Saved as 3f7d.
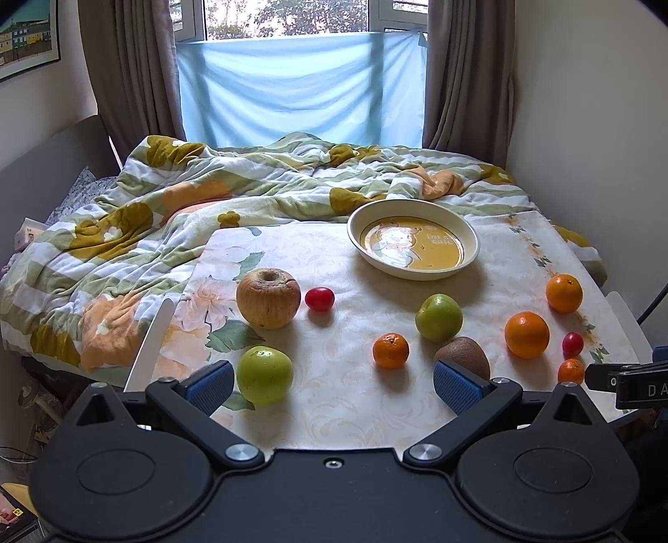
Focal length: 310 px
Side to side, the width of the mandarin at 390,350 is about 0.04 m.
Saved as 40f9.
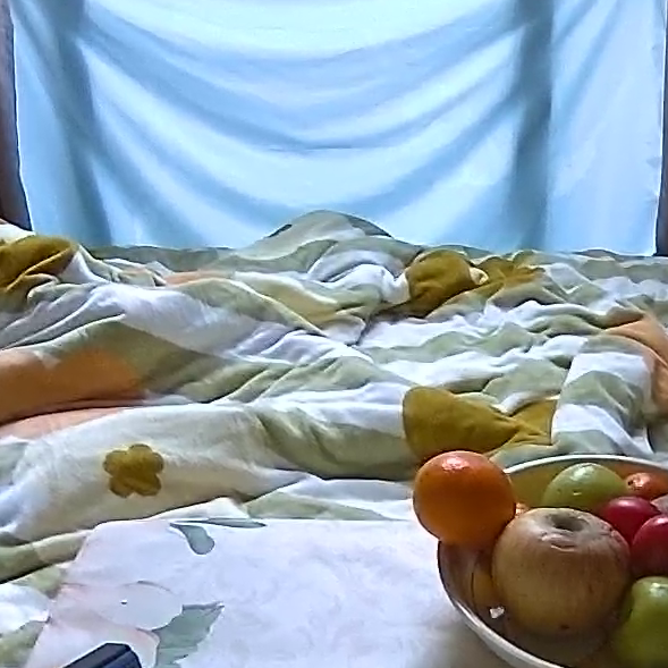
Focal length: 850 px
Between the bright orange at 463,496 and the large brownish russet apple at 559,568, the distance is 0.07 m.
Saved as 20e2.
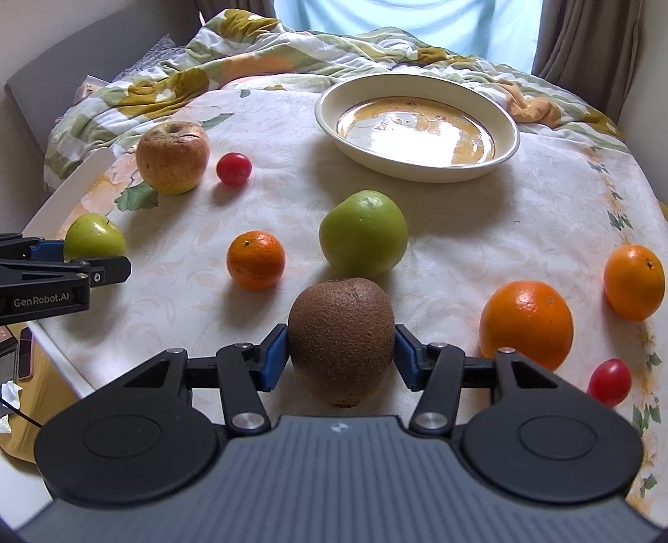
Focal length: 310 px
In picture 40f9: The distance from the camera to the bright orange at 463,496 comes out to 0.43 m.
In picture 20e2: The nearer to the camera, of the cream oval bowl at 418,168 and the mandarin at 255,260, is the mandarin.
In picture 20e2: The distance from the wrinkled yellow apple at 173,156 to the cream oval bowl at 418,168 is 0.19 m.
